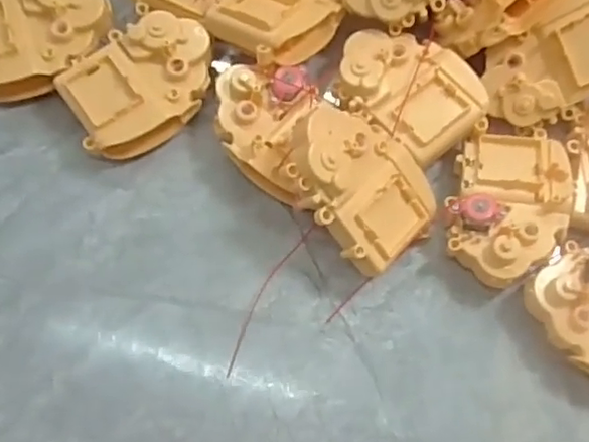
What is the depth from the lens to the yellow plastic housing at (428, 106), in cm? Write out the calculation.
Edges: (346, 39), (468, 134)
Actual size across the view ≈ 10.0 cm
Size in pixels = √((468 − 346)² + (134 − 39)²) = 155 px
Focal length ≈ 610 px
Distance from the camera = focal length × actual size ÷ size in pixels = 610 × 10.0 ÷ 155 = 39.4 cm
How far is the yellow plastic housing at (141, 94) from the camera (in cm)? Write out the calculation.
Edges: (76, 119), (210, 38)
Actual size across the view ≈ 10.1 cm
Size in pixels = √((210 − 76)² + (119 − 38)²) = 157 px
Distance from the camera = focal length × actual size ÷ size in pixels = 610 × 10.1 ÷ 157 = 39.2 cm
